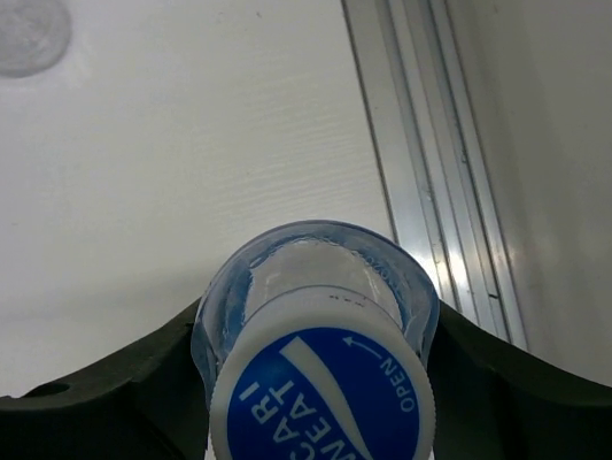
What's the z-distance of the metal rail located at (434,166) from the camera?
About 0.284 m
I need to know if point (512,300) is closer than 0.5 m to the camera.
Yes
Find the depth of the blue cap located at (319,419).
About 0.074 m
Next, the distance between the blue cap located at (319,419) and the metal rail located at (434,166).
About 0.235 m
